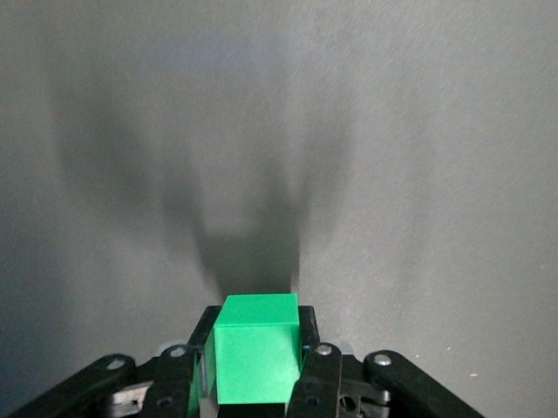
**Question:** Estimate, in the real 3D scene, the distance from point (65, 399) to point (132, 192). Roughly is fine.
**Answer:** 10 cm.

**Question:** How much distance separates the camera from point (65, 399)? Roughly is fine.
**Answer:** 9 cm.

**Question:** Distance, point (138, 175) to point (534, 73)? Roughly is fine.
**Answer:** 19 cm.

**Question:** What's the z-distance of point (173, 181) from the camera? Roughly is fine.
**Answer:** 17 cm.

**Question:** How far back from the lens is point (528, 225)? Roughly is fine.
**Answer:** 17 cm.

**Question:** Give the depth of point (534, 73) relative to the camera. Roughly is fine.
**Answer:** 15 cm.

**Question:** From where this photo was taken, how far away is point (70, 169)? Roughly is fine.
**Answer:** 17 cm.

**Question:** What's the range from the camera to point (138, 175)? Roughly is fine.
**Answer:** 17 cm.

